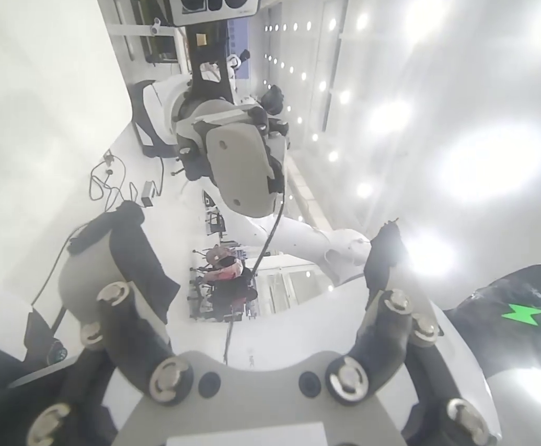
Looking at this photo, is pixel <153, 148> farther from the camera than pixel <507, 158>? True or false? false
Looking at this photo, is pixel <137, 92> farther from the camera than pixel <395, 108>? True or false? false
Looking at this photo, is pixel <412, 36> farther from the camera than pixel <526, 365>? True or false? true
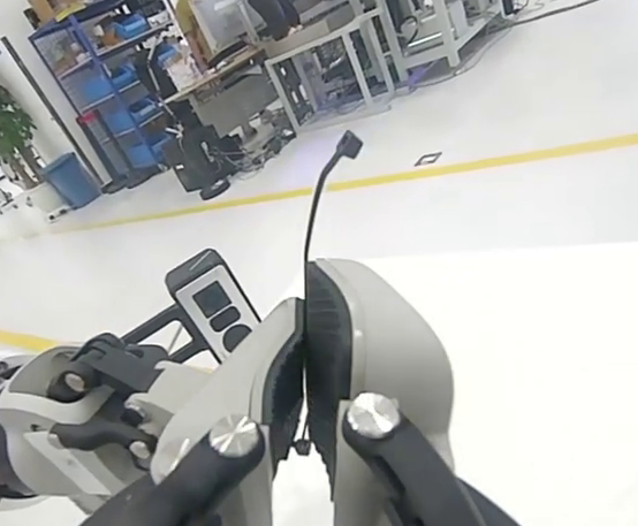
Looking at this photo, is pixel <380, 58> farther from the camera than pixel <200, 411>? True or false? true
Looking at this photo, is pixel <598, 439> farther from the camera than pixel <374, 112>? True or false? false
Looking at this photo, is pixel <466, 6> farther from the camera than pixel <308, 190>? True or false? true
